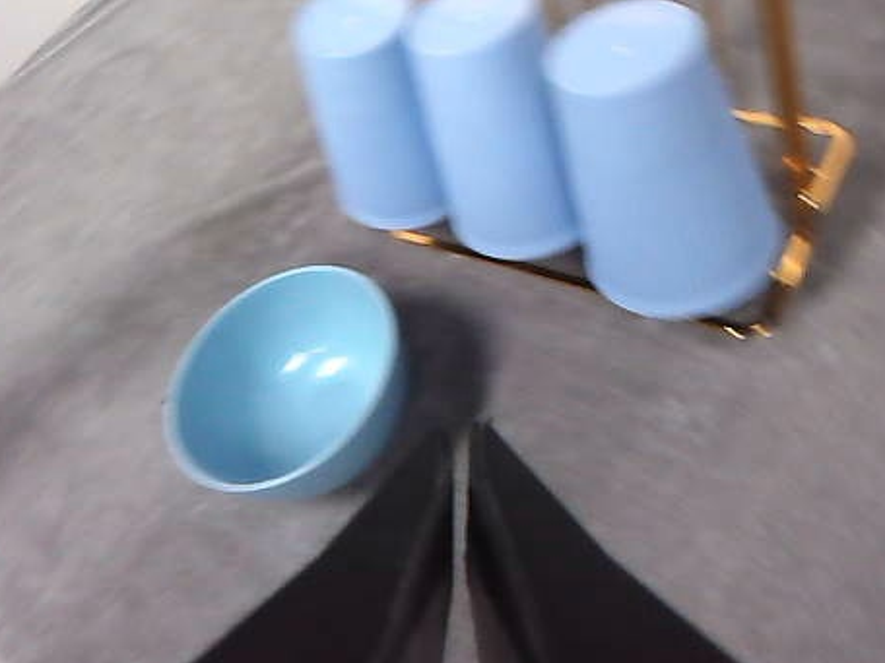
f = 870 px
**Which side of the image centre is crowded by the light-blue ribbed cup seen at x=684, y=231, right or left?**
Right

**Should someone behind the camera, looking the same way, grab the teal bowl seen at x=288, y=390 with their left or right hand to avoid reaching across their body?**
Left

